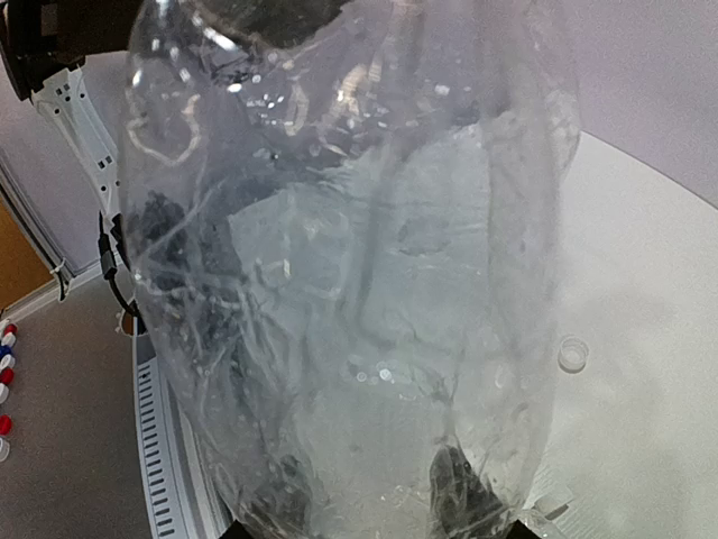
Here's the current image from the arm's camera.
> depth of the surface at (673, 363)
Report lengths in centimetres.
That's 28.1 centimetres.
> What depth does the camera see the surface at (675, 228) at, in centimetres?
Maybe 39.6 centimetres.
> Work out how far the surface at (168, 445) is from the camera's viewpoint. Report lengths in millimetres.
Close to 339 millimetres.
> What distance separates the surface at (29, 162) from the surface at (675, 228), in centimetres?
It comes to 98.5 centimetres.
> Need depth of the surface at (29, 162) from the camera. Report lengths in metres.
The camera is 0.467 metres from the surface at (29, 162).
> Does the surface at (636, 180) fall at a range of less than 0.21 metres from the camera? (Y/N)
N
